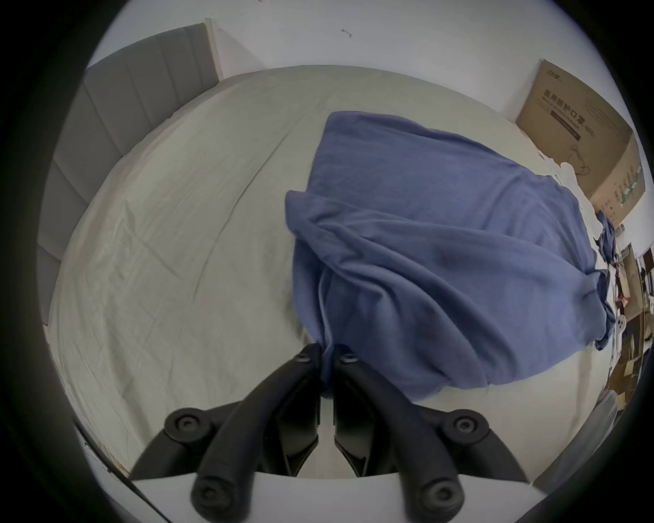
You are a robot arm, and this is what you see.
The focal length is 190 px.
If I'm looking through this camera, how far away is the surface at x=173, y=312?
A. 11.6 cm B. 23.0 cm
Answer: A.
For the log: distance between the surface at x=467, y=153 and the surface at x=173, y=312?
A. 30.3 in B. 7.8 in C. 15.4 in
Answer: C.
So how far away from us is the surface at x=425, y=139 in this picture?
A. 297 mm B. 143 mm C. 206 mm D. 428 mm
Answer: C.
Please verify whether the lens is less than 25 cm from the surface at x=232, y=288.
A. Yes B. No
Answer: A.
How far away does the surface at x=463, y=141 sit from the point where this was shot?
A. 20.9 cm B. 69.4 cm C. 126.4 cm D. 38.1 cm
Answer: A.
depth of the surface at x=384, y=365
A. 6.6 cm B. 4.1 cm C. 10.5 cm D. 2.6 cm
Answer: C.
